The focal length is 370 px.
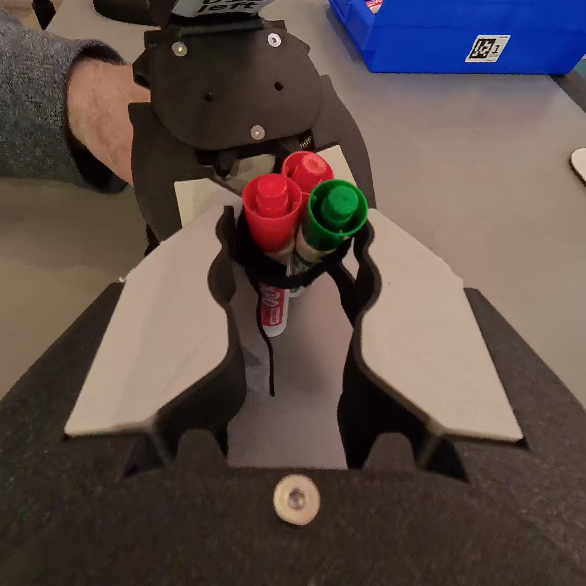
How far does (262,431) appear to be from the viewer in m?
0.19

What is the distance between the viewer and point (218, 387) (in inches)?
2.83

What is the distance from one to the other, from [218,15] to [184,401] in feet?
0.46

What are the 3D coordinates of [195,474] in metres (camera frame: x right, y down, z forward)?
(-0.014, 0.024, 0.055)

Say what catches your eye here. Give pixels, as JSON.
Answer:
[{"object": "thin black strand", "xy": [269, 352]}]

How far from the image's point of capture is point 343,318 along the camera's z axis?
0.23 m

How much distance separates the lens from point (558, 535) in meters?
0.06

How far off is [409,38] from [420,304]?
37.9cm

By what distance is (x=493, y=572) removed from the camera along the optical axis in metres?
0.05

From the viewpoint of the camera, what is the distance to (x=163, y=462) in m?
0.07

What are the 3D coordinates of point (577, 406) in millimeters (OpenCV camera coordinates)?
(50, 19, 69)

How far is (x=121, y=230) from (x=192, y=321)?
18.9 cm

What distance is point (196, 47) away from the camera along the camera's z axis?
0.437 ft

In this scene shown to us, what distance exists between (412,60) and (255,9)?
12.28 inches

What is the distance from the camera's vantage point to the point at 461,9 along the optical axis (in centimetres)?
32.5

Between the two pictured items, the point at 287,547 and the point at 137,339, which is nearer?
the point at 287,547
